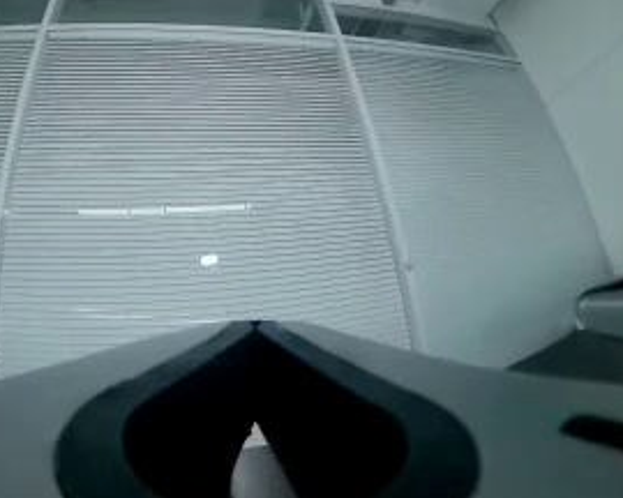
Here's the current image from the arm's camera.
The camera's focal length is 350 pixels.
Question: How distant is point [469, 132] from the blinds at [178, 227]?
Answer: Roughly 1.34 m.

Question: Please report how much more distance separates the camera from point [469, 132] than from the blinds at [178, 227].
Answer: Roughly 0.51 m.

Question: Find the real distance, not the image one, between point [451, 86] and point [312, 270].
Answer: Roughly 1.19 m.

Question: ok so point [284, 183] and point [418, 81], which one is further away from the camera in this shot
Answer: Point [418, 81].

Question: Say the depth of point [386, 61].
Answer: Roughly 1.48 m.

Question: I want the one farther from the camera, point [312, 270] or point [536, 270].
Answer: Point [536, 270].

Question: If you measured straight from point [284, 183] to point [386, 61] with a ruler, what would you get?
Answer: Roughly 0.85 m.

Question: Point [418, 81] is how far from point [536, 270]?
Answer: Roughly 1.00 m.

